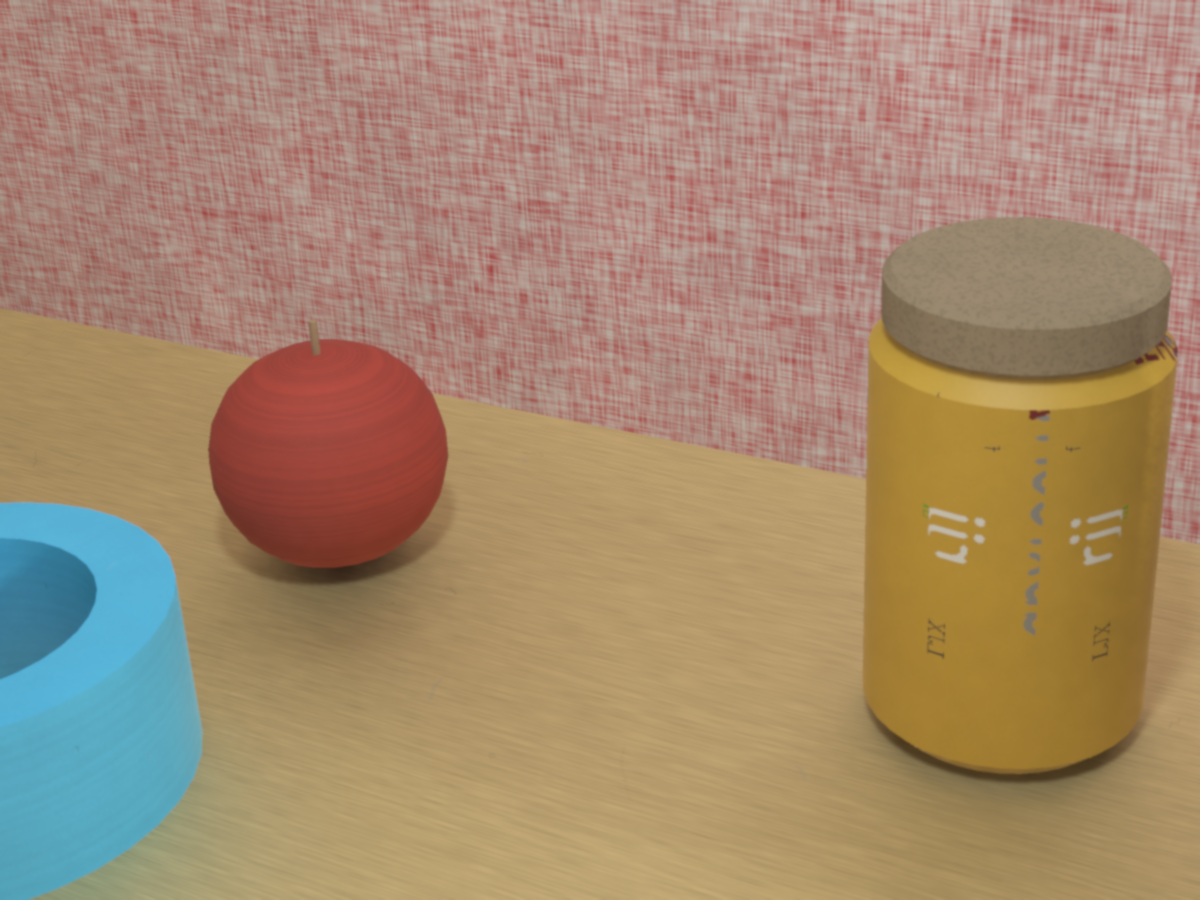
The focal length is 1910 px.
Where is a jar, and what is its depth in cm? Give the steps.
Location: (1015, 489)
Endpoints: (1015, 773), (1025, 217)
Size in pixels = √((1025 - 1015)² + (773 - 217)²) = 556 px
True size ≈ 13.5 cm
Distance from the camera = focal length · true size / size in pixels = 1910 · 13.5 / 556 = 46.4 cm
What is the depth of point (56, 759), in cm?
44.0
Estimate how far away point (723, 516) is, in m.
0.595
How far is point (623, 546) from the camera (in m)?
0.582
